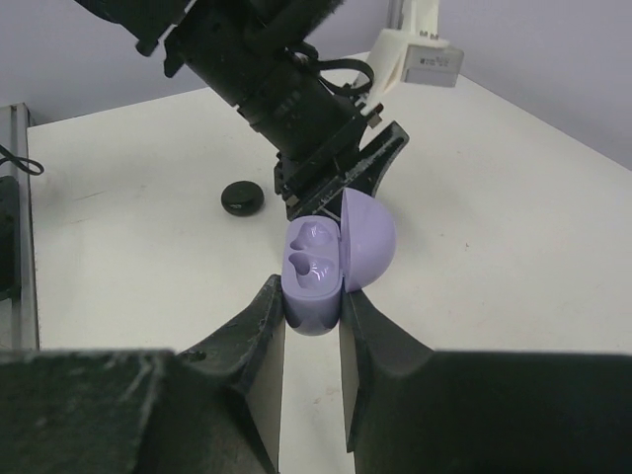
Input: Guess how far pixel <484, 124> is from the lens. (Unit: centimetres) A rough figure will do.
Output: 58 centimeters.
Input: Which is closer to where the photo was taken from, pixel <301, 372> or pixel <459, 372>?
Output: Pixel <459, 372>.
Input: For pixel <237, 146> and pixel <443, 51>, which is farther from the camera?
Output: Pixel <237, 146>.
Input: What distance is pixel <335, 351> from the camera at (centimetres)? A rough figure will do.
Output: 33 centimeters.
Input: Taking depth into account, what's the distance between pixel <459, 372> and pixel <189, 336> (centimetres)? A rough figure will do.
Output: 33 centimeters.
Input: How far from the camera would you say pixel <189, 336> is (centimetres)? A rough figure will do.
Output: 34 centimeters.
